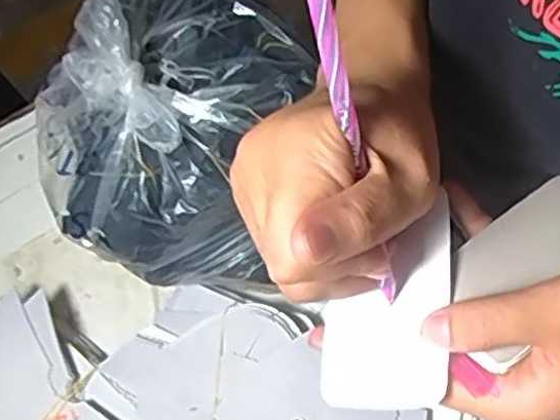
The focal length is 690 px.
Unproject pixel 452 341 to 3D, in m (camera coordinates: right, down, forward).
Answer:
(0.066, 0.051, 0.256)

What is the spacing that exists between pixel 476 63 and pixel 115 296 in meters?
0.371

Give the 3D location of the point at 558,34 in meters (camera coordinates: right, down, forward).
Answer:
(0.112, -0.071, 0.265)

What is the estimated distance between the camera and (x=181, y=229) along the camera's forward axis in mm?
468

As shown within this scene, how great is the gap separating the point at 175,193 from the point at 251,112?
7.1 centimetres

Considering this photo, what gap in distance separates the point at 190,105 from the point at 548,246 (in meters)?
0.257

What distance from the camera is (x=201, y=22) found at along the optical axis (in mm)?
492

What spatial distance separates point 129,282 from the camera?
585mm

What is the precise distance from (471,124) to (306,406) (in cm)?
24.2

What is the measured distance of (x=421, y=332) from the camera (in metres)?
0.269

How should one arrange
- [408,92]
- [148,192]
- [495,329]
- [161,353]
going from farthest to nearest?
[161,353], [148,192], [408,92], [495,329]

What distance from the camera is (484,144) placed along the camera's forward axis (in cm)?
34.8

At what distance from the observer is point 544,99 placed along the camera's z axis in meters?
0.294

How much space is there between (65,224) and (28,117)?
18.6 cm

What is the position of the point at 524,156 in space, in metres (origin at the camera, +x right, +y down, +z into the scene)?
(0.120, -0.027, 0.324)

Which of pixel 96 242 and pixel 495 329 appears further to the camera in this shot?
pixel 96 242

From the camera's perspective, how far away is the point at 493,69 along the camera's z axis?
314 millimetres

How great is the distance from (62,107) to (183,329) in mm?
175

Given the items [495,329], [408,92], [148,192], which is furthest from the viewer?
[148,192]

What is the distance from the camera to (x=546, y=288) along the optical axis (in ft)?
0.795

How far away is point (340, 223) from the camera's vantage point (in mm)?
228

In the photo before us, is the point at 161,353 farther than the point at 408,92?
Yes
